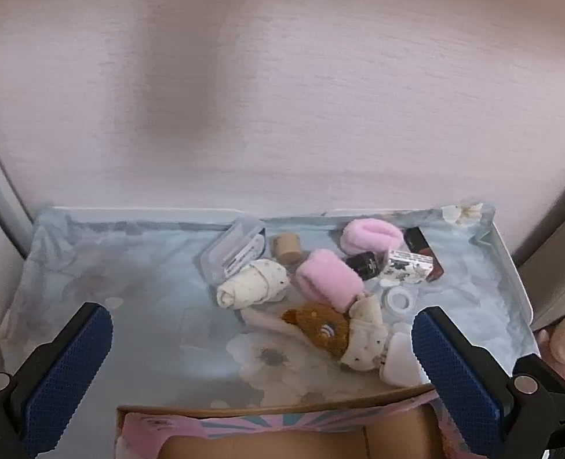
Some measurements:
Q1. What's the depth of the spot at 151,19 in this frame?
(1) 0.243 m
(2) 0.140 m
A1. (1) 0.243 m

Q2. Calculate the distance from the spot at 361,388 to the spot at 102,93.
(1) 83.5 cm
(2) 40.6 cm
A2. (2) 40.6 cm

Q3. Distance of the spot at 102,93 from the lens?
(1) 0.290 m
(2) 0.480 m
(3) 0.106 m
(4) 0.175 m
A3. (1) 0.290 m

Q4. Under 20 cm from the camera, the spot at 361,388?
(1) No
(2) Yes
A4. (1) No

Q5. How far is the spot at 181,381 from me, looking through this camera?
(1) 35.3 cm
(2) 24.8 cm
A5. (1) 35.3 cm

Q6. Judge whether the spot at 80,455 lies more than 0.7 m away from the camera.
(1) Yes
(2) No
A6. (2) No

